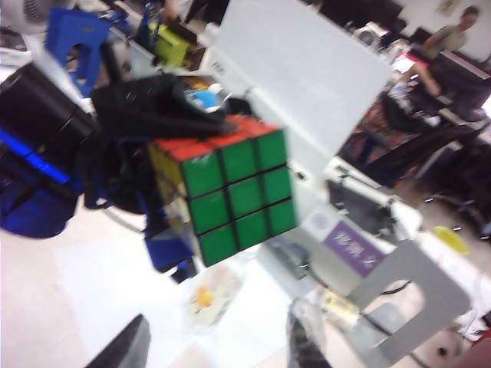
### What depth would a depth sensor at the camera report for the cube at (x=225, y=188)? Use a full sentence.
The cube at (x=225, y=188) sits 16 centimeters from the camera.

